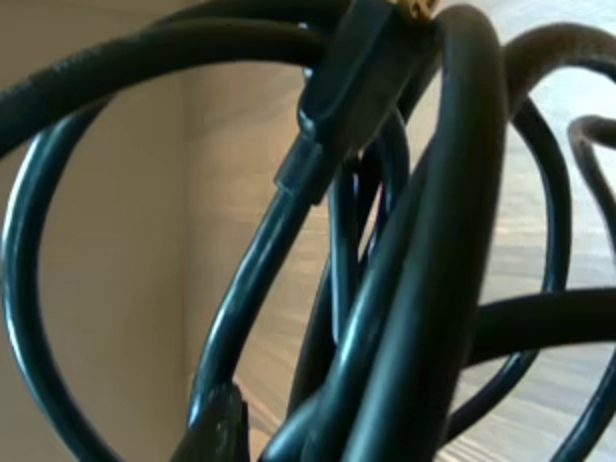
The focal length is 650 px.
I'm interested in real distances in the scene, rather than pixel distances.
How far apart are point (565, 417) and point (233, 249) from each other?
45.4 centimetres

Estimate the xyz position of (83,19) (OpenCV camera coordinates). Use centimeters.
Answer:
(-28.8, -27.1, 80.3)

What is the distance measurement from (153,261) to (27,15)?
1.145ft

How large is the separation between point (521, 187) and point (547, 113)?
4.2cm

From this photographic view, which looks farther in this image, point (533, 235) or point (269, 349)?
point (269, 349)

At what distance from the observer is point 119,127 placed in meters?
0.831

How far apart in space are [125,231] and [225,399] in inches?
31.14

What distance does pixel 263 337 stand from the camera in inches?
25.91

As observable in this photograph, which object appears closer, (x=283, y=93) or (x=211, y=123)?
(x=283, y=93)

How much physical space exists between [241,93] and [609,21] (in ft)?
1.498

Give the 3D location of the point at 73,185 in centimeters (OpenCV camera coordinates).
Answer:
(-29.8, -5.9, 81.3)

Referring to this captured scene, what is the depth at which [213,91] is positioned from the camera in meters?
0.774

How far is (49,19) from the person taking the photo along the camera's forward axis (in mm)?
786

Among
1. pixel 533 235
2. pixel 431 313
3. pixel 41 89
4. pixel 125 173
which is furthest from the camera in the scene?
pixel 125 173

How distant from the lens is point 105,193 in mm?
830

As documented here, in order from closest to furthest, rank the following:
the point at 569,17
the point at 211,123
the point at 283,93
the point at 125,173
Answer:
the point at 569,17
the point at 283,93
the point at 211,123
the point at 125,173

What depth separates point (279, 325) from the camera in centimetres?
62.8

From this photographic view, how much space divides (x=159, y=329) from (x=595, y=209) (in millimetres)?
672

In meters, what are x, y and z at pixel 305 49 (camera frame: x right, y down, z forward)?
(-0.001, -0.031, 0.108)

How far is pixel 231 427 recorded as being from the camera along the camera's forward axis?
80mm

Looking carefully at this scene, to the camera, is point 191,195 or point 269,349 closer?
point 269,349

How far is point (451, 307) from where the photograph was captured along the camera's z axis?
0.064m

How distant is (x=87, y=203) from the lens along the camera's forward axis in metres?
0.822
